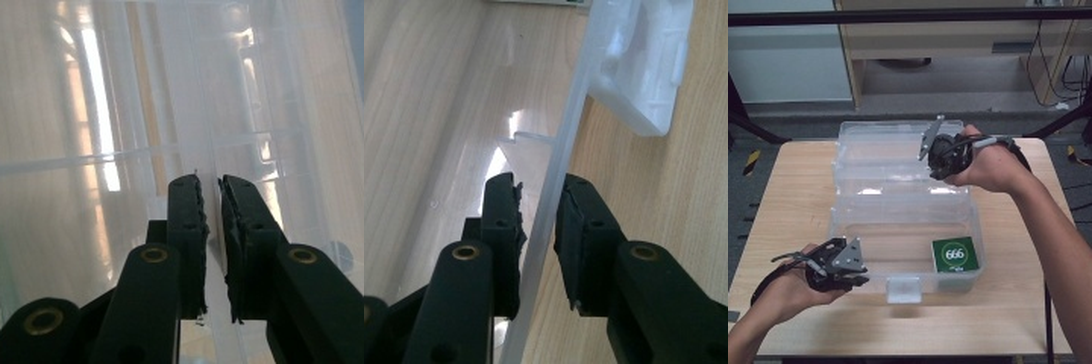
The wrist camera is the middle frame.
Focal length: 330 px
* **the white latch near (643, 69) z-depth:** 13.3 cm
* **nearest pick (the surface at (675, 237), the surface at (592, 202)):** the surface at (592, 202)
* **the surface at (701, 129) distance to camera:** 19.8 cm
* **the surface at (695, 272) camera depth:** 18.2 cm
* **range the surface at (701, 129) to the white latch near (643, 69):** 8.3 cm
